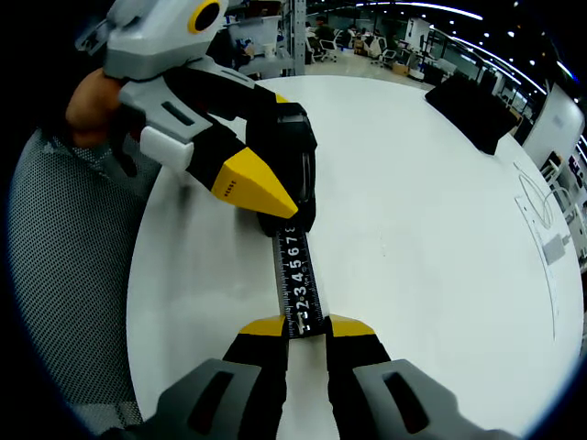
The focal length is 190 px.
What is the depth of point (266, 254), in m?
0.15
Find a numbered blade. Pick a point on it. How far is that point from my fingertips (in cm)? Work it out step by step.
Where the fingertips would meet: at (306, 313), depth ~ 12.5 cm
Numbered blade: at (296, 281), depth ~ 12.2 cm
Forward = object depth - fingertip depth = 12.2 - 12.5 = -0.3 cm
Right of the fingertips ~ -0.7 cm
Down from the fingertips ~ -2.5 cm
Straight-line distance = sqrt(forward**2 + right**2 + down**2) = sqrt((-0.3)**2 + (-0.7)**2 + (-2.5)**2) = 2.6 cm
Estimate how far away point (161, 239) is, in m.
0.16
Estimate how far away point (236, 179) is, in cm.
9.5
